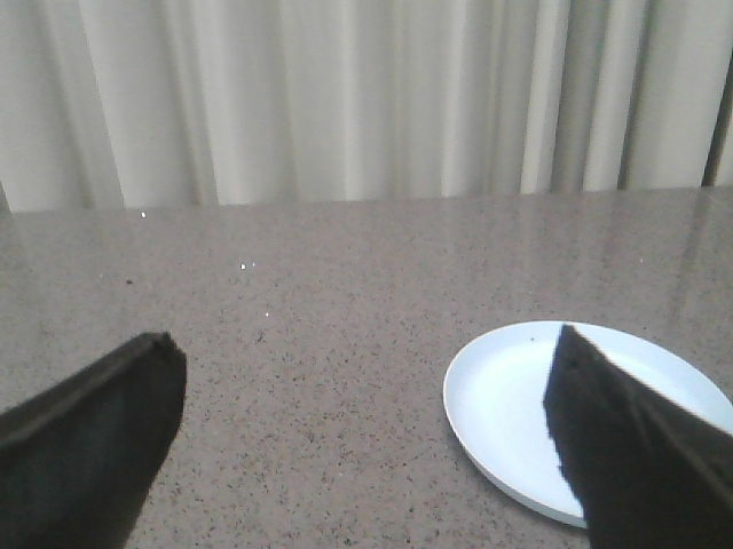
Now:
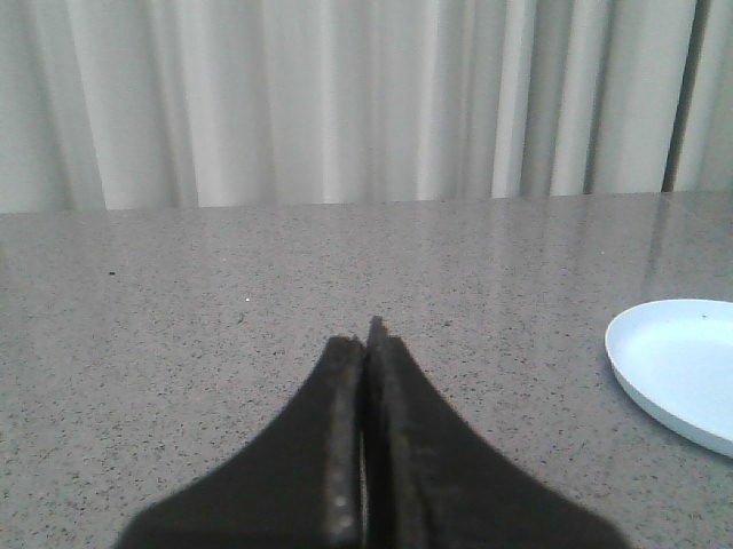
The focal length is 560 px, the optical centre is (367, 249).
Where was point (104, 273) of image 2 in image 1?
[122, 282]
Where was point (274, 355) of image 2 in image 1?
[294, 381]
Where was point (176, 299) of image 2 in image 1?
[194, 313]
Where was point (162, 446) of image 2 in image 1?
[178, 489]
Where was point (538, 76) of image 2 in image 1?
[573, 65]
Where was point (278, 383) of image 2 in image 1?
[298, 415]
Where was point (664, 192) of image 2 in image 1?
[705, 187]
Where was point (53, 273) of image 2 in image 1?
[70, 282]
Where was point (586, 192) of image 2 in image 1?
[621, 188]
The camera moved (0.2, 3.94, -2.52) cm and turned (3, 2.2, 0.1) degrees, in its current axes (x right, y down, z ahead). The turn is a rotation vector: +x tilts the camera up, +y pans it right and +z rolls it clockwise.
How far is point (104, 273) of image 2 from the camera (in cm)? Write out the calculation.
In image 1: (122, 282)
Lens distortion: small
Without the rotation = (122, 282) rotated by (-3, -2.2, -0.1) degrees = (95, 313)
Parallax in y = 313 - 273 = 40 px
Pixels from centre = 313 - 249 = 64 px
Depth = (focal length * move down - pixels from centre * move ahead) / parallax = (560 * 3.94 - 64 * (-2.52)) / 40 = (2206.4 - (-161.28)) / 40 = 2367.68 / 40 = 59.2 cm
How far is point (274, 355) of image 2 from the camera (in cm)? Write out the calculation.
In image 1: (294, 381)
Lens distortion: small
Without the rotation = (294, 381) rotated by (-3, -2.2, -0.1) degrees = (271, 413)
Parallax in y = 413 - 355 = 58 px
Pixels from centre = 413 - 249 = 164 px
Depth = (focal length * move down - pixels from centre * move ahead) / parallax = (560 * 3.94 - 164 * (-2.52)) / 58 = (2206.4 - (-413.28)) / 58 = 2619.68 / 58 = 45.2 cm
